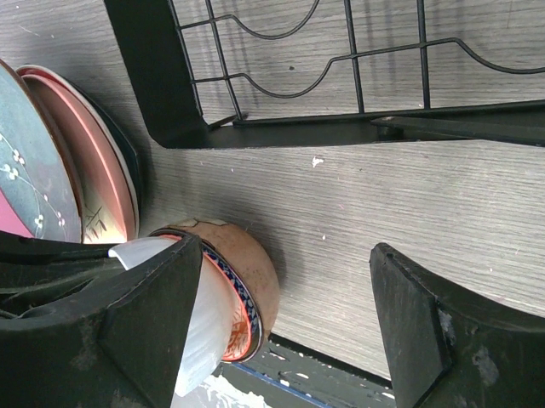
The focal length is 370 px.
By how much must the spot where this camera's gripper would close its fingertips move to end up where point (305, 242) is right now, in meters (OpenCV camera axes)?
(0.022, 0.014, 0.149)

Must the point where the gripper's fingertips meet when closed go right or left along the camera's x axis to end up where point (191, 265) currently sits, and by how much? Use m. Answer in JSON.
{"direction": "left", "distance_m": 0.035}

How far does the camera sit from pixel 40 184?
14.94 inches

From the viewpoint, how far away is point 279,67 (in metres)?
0.247

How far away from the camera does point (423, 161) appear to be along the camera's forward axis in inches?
8.61

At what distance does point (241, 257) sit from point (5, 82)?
267mm

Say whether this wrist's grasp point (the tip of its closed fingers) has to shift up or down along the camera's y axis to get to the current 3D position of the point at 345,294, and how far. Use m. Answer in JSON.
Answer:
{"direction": "down", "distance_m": 0.056}

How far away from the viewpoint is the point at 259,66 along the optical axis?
0.256 metres

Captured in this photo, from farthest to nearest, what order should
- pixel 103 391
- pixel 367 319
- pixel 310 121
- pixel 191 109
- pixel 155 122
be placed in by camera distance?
1. pixel 367 319
2. pixel 191 109
3. pixel 155 122
4. pixel 310 121
5. pixel 103 391

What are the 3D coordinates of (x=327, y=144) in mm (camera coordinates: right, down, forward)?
(26, -28, 171)

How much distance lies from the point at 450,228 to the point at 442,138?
0.108 meters

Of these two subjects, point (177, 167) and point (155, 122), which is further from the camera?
point (177, 167)

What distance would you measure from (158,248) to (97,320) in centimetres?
19.8

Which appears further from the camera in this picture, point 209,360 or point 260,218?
point 260,218

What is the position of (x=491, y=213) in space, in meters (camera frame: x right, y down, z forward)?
(0.128, 0.006, 0.208)

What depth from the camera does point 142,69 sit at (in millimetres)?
234

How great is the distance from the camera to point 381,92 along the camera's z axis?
21.6 cm

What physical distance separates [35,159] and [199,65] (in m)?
0.214

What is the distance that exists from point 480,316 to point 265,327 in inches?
8.71

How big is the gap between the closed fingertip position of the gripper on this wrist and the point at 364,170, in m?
0.117

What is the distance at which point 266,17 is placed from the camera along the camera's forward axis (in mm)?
238

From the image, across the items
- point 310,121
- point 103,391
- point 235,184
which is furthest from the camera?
point 235,184

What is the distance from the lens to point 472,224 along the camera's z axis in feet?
0.713

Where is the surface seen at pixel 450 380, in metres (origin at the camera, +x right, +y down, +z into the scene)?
(0.036, 0.036, 0.073)

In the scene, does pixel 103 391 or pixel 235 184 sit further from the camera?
pixel 235 184

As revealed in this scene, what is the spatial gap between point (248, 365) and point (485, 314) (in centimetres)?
39.3

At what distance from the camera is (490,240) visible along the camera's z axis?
0.215 m
